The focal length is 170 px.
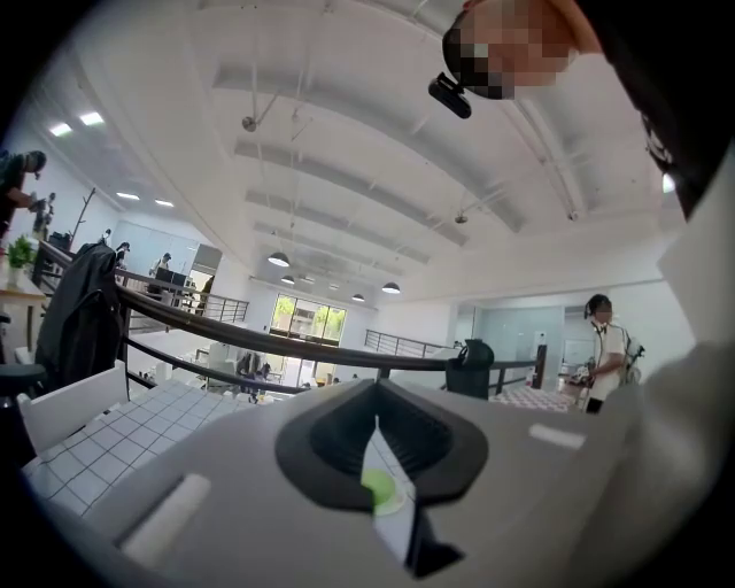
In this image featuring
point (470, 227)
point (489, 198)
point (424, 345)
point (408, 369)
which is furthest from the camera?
point (424, 345)

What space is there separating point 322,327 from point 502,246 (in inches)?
233.53

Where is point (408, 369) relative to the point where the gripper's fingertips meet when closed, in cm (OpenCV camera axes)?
(21.4, 38.2, 84.2)

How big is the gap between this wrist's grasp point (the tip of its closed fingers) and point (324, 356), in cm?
72.7

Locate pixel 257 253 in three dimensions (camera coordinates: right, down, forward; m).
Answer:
(-4.077, -1.506, 5.578)

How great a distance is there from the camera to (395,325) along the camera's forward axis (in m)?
5.945

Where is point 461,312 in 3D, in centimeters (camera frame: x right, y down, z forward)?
(296.3, 60.1, 526.3)

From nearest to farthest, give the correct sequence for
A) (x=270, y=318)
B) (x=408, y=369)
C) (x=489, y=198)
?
1. (x=408, y=369)
2. (x=489, y=198)
3. (x=270, y=318)

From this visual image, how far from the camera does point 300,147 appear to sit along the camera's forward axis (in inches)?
88.34

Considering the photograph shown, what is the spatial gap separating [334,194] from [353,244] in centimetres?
175.9

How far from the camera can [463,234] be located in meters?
3.879

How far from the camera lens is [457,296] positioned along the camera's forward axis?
411.7cm

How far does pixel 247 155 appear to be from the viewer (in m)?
2.273

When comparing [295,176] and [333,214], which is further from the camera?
[333,214]

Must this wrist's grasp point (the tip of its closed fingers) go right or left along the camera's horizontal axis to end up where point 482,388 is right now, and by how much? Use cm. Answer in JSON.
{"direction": "right", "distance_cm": 73.0}

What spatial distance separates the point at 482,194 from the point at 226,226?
5468 millimetres

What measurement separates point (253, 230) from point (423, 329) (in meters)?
6.155

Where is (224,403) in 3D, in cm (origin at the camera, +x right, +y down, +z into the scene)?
(-51.5, 38.7, 44.5)

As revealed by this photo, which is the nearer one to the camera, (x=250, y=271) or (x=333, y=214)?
(x=333, y=214)

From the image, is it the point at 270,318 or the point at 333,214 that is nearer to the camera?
the point at 333,214

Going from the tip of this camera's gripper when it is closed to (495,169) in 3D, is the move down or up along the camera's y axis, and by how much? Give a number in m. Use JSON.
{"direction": "up", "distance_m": 1.915}

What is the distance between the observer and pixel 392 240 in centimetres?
479.7

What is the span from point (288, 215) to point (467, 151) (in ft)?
13.351

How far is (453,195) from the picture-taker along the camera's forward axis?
110.50 inches

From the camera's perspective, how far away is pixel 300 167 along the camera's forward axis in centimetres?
261.6

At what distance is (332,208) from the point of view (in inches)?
151.64

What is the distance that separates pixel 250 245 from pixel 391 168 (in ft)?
16.179
